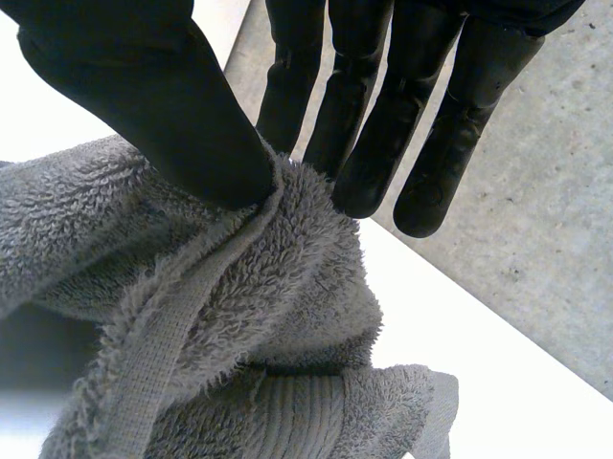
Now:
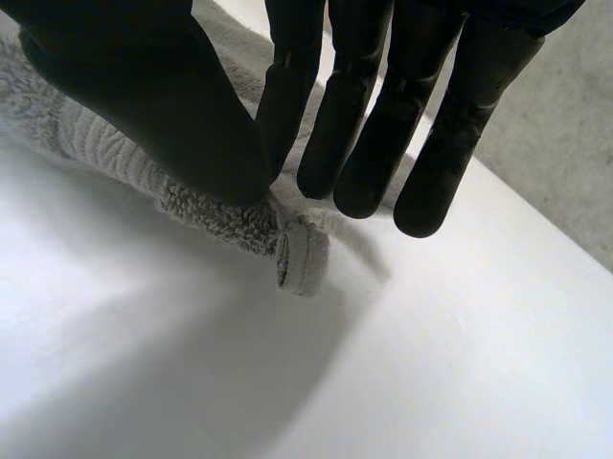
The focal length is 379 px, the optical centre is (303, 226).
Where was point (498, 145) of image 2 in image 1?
[548, 327]
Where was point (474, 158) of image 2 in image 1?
[528, 339]
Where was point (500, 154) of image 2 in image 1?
[551, 335]
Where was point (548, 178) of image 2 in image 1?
[604, 361]
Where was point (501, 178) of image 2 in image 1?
[556, 358]
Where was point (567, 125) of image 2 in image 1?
[612, 315]
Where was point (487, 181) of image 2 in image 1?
[548, 367]
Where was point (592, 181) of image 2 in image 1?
out of view
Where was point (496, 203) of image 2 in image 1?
[565, 394]
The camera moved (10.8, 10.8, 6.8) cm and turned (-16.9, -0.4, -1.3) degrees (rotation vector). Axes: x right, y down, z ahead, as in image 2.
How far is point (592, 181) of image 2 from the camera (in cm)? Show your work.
Match in image 1: out of view, so can't triangulate
Depth ≈ 49.2 cm
